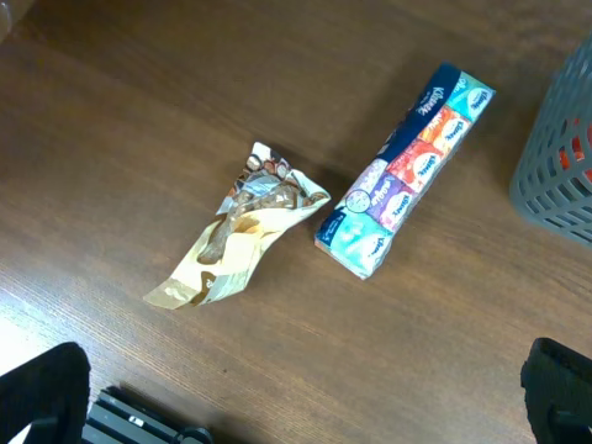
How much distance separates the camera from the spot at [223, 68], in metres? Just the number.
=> 0.531
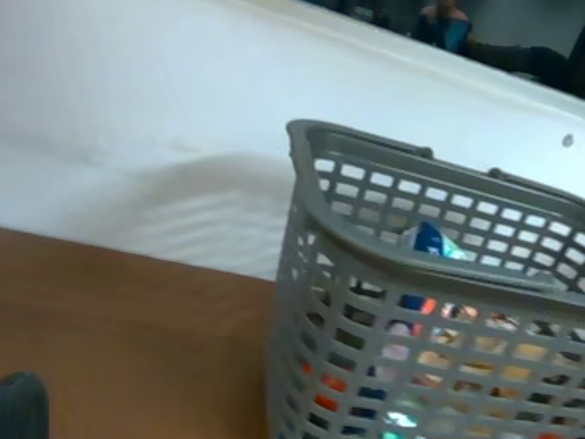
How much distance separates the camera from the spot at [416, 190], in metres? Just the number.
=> 0.614
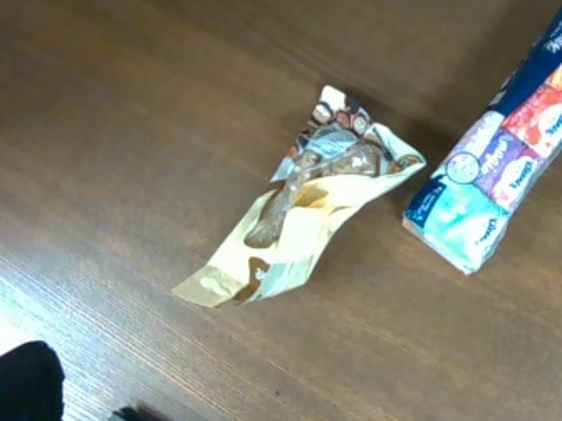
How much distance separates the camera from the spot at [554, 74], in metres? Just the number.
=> 0.408
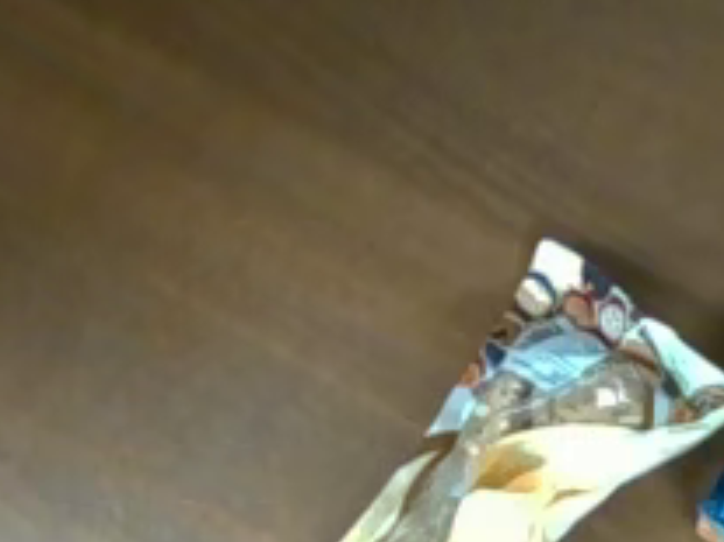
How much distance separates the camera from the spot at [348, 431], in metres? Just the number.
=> 0.502
